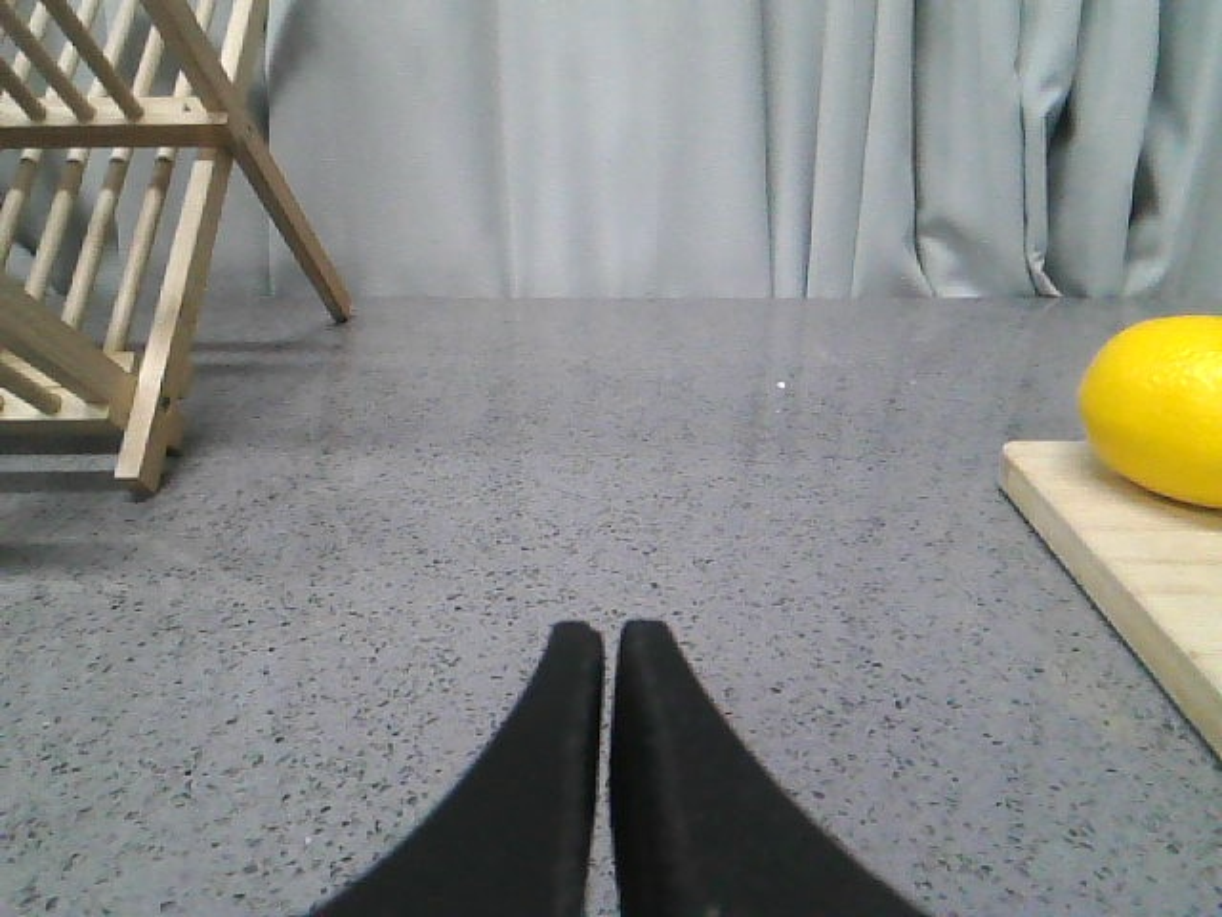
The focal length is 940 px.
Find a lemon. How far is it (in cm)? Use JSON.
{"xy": [1163, 405], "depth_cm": 31.3}
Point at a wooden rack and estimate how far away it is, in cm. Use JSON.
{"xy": [186, 264], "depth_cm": 42.3}
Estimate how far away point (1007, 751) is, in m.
0.245
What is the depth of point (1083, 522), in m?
0.322
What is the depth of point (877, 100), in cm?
63.6
